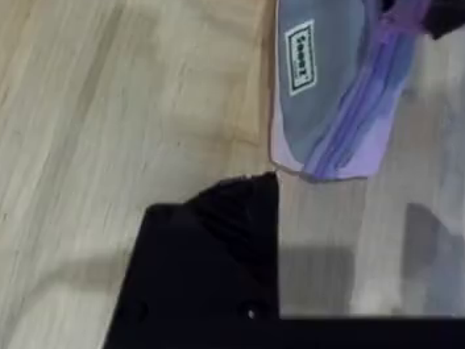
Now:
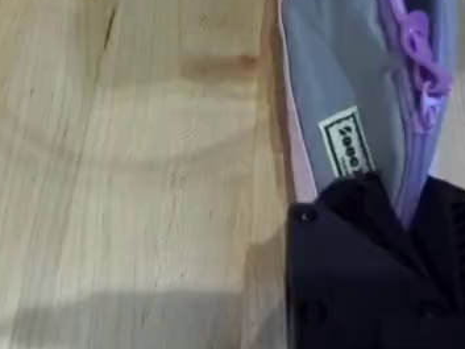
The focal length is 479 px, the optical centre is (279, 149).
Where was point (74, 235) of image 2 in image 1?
[99, 99]
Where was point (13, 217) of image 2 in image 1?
[55, 79]
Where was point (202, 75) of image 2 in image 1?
out of view
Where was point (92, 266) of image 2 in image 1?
[110, 125]
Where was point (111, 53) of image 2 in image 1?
out of view
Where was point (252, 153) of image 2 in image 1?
[249, 59]
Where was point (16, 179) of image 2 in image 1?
[60, 50]
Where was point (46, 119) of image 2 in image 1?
[88, 7]
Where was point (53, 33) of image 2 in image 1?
out of view
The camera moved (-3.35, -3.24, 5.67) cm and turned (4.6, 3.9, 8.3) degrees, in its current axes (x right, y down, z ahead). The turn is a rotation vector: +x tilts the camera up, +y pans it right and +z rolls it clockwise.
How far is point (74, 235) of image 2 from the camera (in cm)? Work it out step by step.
In image 1: (99, 99)
Lens distortion: small
Without the rotation = (99, 99) rotated by (-4.6, -3.9, -8.3) degrees = (59, 166)
Shift in y = 166 − 235 = -69 px
Pixels from centre = 166 − 149 = 17 px
Depth = (focal length × move down − pixels from centre × move ahead) ÷ shift = (479 × (-3.24) − 17 × 5.67) ÷ (-69) = (-1551.96 − 96.39) ÷ (-69) = -1648.35 ÷ (-69) = 23.9 cm
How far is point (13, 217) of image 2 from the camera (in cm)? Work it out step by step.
In image 1: (55, 79)
Lens distortion: small
Without the rotation = (55, 79) rotated by (-4.6, -3.9, -8.3) degrees = (10, 152)
Shift in y = 152 − 217 = -65 px
Pixels from centre = 152 − 149 = 3 px
Depth = (focal length × move down − pixels from centre × move ahead) ÷ shift = (479 × (-3.24) − 3 × 5.67) ÷ (-65) = (-1551.96 − 17.01) ÷ (-65) = -1568.97 ÷ (-65) = 24.1 cm
